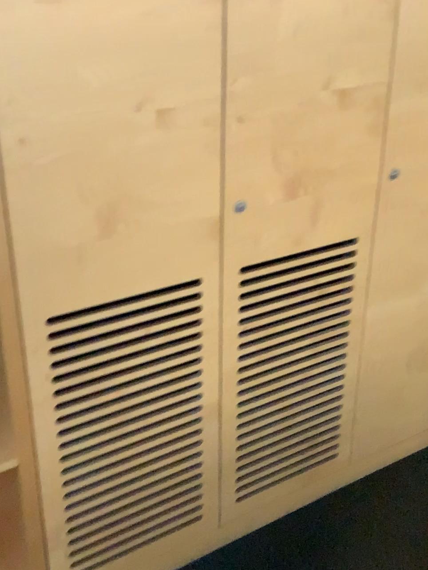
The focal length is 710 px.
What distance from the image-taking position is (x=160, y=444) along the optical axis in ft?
6.10

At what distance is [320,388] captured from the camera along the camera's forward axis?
7.11 ft

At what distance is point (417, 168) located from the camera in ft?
6.83

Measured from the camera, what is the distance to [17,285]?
1.47 meters

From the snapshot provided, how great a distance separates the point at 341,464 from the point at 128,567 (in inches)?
31.5

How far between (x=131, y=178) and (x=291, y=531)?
1238mm

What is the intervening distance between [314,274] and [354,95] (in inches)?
19.0

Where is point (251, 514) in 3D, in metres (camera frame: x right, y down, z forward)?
(0.11, 0.70, 2.16)

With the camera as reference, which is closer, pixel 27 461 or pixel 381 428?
pixel 27 461

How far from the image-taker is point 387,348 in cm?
229

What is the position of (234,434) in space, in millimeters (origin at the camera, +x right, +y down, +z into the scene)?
(58, 425, 2009)

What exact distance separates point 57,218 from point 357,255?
940mm

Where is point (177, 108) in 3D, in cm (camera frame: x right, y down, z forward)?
(-8, -38, 156)

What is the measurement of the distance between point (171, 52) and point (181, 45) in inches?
1.1

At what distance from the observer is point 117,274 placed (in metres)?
1.61

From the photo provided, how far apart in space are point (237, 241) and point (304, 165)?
0.86 ft

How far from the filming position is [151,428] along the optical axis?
182 cm

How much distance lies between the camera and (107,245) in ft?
5.14

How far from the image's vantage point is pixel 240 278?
6.03 feet
